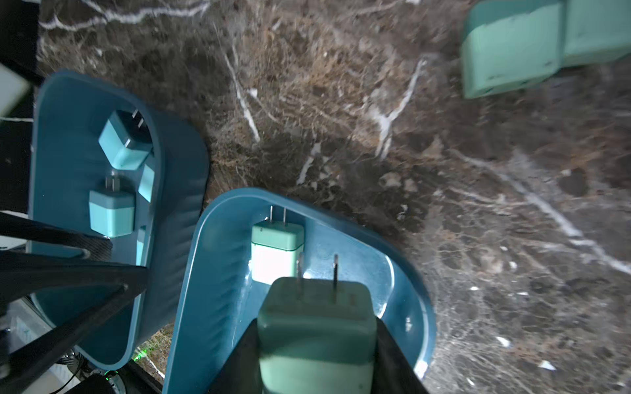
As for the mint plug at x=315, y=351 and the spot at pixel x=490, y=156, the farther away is the spot at pixel x=490, y=156.
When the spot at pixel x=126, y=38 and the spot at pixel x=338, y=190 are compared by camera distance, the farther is the spot at pixel x=126, y=38.
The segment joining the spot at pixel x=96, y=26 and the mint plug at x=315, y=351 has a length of 40 cm.
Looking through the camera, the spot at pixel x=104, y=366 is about 21 cm away.
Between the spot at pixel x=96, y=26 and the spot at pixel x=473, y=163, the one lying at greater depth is the spot at pixel x=96, y=26.
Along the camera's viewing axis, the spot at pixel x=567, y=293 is 15 cm out.
